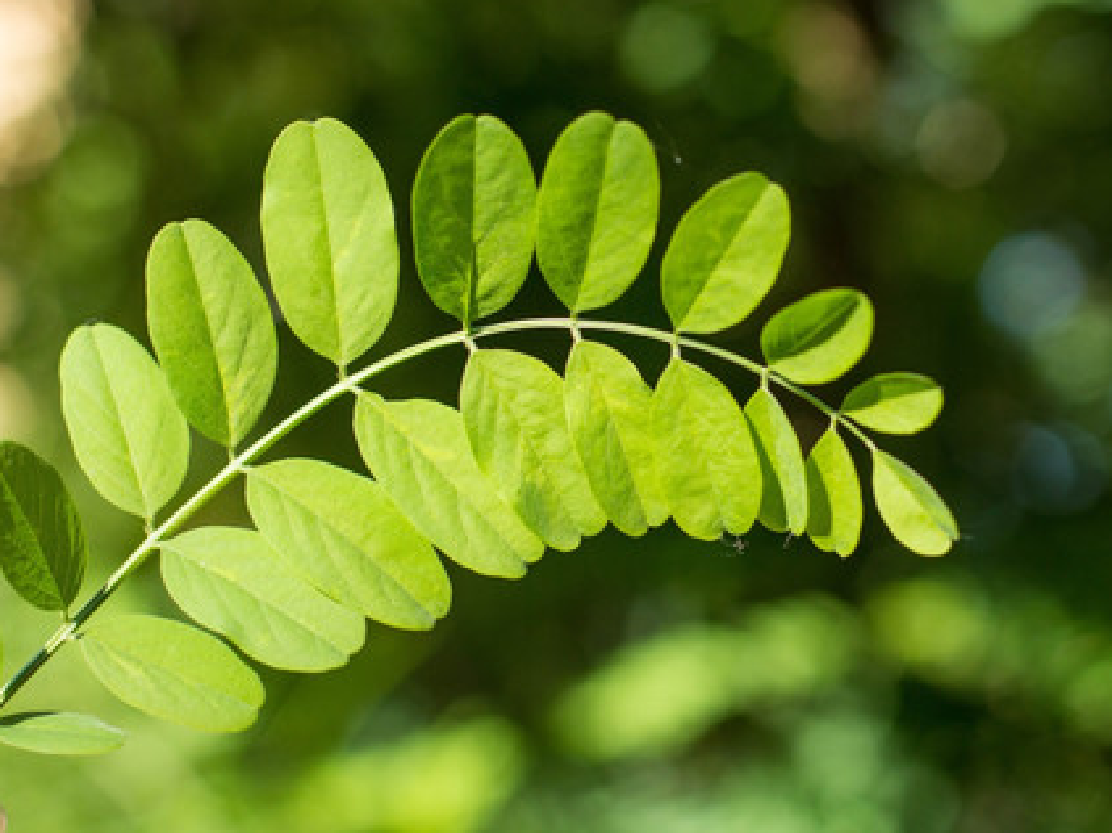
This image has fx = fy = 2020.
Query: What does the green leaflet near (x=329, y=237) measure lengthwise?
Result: 39 millimeters.
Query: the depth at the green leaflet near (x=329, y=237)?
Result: 327 millimeters.
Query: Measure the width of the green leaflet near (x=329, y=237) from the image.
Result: 21 millimeters.
